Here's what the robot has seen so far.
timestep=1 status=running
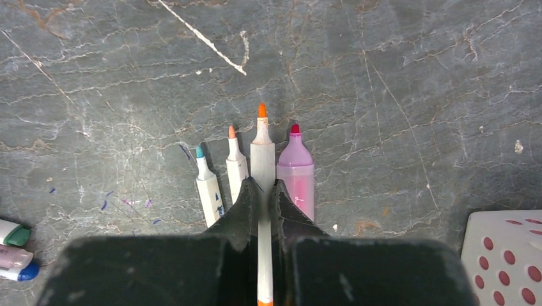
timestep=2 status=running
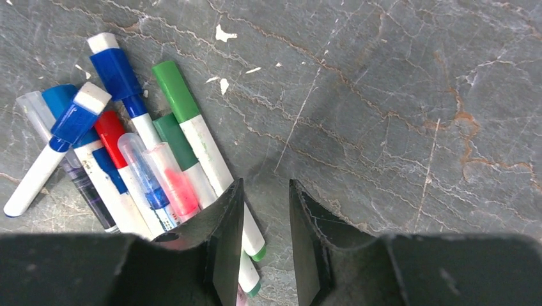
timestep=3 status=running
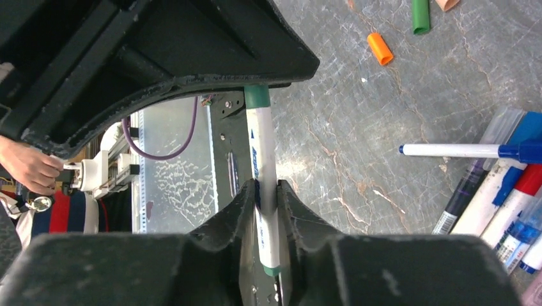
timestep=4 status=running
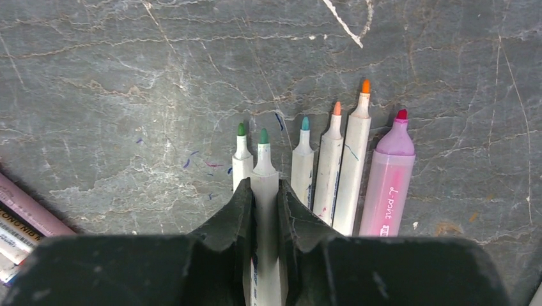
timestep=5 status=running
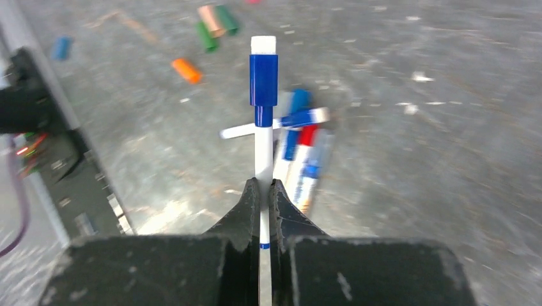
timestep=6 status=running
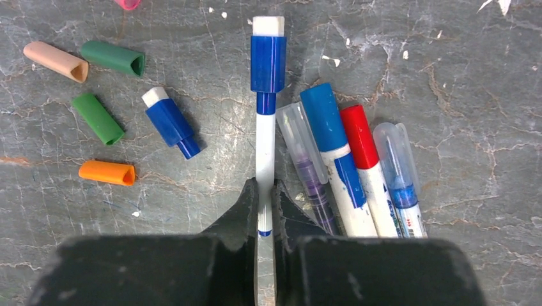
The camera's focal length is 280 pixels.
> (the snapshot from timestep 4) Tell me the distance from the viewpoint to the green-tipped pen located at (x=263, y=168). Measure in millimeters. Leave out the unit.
139
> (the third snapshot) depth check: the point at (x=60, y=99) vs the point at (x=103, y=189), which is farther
point at (x=103, y=189)
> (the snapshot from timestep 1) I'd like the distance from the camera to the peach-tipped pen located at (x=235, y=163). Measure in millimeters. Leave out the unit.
170
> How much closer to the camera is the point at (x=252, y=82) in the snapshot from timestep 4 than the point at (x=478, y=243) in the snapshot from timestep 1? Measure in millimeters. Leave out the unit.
34
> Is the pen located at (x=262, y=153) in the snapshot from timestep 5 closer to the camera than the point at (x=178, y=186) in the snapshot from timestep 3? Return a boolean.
true
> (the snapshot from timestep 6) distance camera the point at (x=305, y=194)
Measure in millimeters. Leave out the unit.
155
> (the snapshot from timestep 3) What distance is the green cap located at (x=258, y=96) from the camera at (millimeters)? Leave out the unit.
131
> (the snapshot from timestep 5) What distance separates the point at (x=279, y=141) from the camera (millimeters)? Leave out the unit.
252
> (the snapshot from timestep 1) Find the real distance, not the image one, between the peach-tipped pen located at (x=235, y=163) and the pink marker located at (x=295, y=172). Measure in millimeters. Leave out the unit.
38
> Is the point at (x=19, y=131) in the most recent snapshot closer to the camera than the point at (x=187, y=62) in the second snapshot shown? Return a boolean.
false
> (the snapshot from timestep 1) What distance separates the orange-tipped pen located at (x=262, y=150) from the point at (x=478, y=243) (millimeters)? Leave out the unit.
171
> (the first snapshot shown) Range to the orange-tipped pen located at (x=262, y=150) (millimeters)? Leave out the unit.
140
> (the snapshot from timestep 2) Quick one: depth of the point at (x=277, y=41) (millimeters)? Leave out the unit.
138
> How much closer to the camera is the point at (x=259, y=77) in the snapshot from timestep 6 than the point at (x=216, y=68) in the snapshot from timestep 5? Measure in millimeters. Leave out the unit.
165
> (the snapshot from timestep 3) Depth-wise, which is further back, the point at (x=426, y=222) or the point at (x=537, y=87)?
point at (x=426, y=222)
